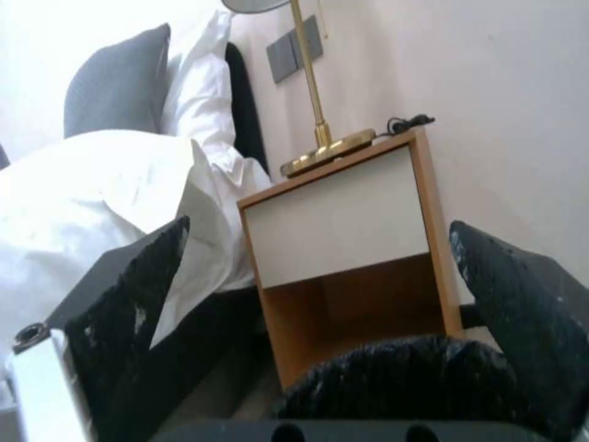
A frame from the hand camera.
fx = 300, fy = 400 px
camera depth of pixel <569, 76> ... 63.5 centimeters
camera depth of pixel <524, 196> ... 70.8 centimeters
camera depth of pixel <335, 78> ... 85.9 centimeters
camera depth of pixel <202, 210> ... 51.5 centimeters
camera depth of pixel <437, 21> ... 72.4 centimeters
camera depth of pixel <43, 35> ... 119.8 centimeters
